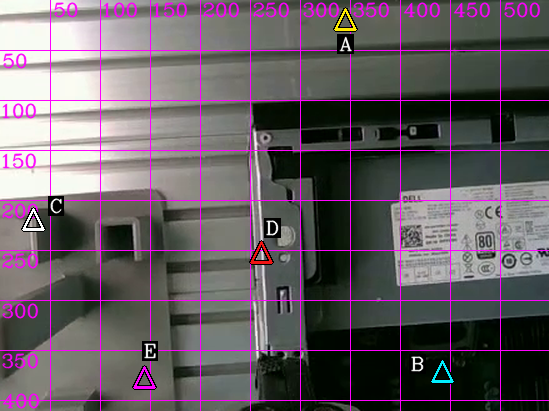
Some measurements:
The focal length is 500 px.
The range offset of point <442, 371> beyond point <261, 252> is 6.4 inches.
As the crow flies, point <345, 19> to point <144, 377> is 12.4 inches.
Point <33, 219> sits 12.9 inches from the camera.
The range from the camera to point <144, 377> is 14.6 inches.
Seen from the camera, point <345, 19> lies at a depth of 15.0 inches.
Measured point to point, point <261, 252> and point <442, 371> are 9.1 inches apart.
